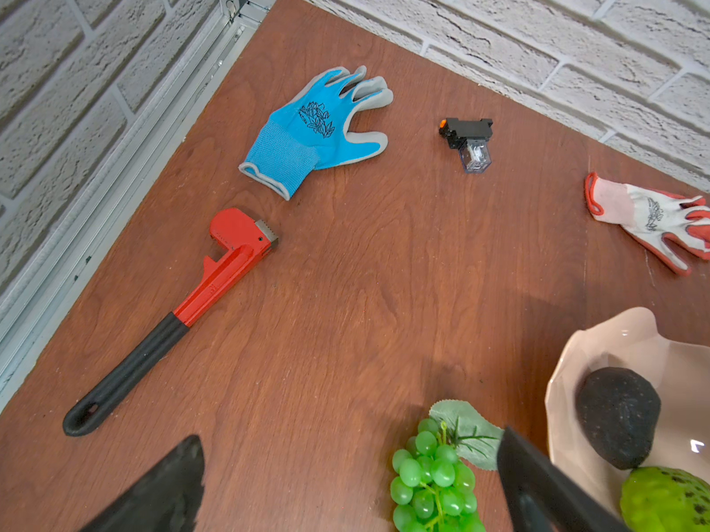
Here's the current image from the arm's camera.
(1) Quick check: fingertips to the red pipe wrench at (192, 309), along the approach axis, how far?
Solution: 17.0 centimetres
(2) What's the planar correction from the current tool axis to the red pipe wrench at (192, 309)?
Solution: left: 14.9 centimetres, down: 6.5 centimetres
